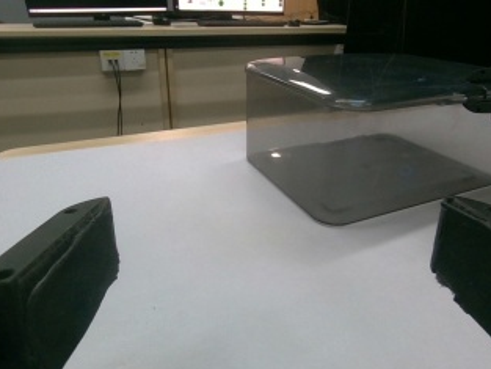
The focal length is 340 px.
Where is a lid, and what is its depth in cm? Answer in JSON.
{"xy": [358, 82], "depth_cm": 26.5}
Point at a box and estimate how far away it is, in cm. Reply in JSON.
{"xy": [370, 145], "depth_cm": 24.4}
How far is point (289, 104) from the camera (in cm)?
28.0
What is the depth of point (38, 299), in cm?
6.0
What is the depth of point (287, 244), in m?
0.25
